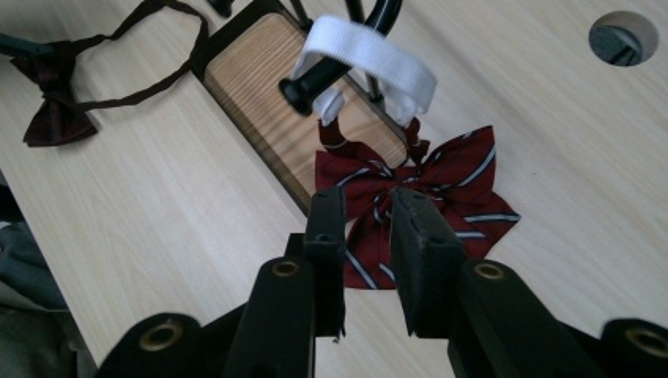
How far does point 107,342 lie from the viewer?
0.30 meters

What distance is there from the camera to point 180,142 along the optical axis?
31.7cm

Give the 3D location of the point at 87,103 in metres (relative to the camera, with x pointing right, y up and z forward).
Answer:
(-0.224, 0.079, 0.310)

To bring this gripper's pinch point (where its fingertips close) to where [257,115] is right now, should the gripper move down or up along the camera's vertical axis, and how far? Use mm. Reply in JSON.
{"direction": "up", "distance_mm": 73}

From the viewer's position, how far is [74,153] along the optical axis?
335mm

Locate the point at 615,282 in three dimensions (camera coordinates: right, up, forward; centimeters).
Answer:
(20.3, -6.7, 24.3)

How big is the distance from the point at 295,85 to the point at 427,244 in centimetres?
5.9

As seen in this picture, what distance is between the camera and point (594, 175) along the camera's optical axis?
0.843 ft

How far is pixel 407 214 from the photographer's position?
8.9cm

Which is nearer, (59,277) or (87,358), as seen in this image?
(59,277)

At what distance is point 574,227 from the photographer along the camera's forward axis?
0.25 meters

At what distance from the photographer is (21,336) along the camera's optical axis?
13.99 inches

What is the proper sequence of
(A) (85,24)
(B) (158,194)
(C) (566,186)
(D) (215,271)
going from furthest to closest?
(A) (85,24), (B) (158,194), (D) (215,271), (C) (566,186)

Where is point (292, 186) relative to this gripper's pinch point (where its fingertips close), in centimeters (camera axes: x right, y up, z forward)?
(-4.2, 1.1, 16.9)

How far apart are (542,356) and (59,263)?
1.298ft

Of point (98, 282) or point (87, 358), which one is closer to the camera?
point (98, 282)

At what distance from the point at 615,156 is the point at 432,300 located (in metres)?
0.27

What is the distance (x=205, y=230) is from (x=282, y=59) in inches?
6.55

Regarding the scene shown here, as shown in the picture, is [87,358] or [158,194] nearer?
[158,194]

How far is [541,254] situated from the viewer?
0.25 metres

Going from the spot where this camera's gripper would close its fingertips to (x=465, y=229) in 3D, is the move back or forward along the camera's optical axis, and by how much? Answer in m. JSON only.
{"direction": "forward", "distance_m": 0.147}

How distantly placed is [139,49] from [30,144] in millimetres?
134

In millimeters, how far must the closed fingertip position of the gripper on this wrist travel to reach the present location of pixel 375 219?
160

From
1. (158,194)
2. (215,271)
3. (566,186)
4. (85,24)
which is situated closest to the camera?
(566,186)

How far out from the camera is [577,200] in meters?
0.26

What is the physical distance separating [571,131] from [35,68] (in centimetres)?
47.0

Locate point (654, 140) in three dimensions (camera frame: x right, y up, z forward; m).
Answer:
(0.241, 0.037, 0.254)
